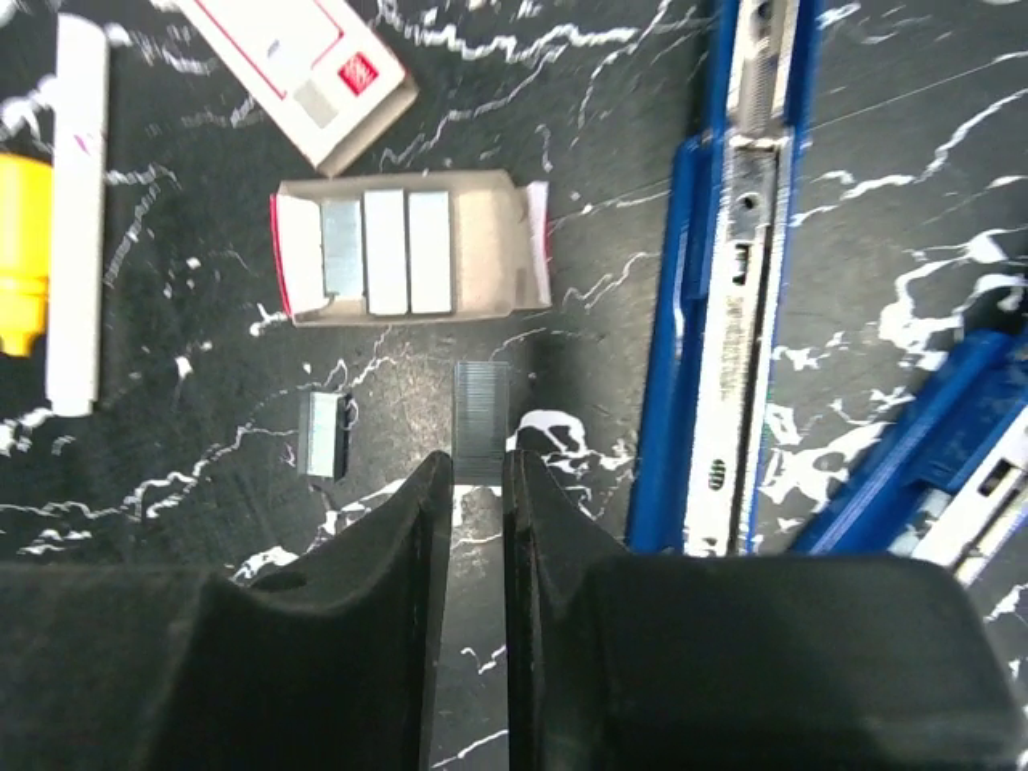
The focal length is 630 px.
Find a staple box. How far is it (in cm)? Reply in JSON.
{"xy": [410, 248], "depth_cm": 18.8}
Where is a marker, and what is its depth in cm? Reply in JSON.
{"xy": [73, 211], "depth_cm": 19.8}
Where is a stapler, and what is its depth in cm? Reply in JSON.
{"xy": [731, 273], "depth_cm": 16.3}
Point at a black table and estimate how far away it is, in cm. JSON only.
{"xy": [195, 514], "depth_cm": 21.3}
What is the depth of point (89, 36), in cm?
19.4
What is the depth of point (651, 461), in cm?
18.9
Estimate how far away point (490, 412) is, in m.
0.15
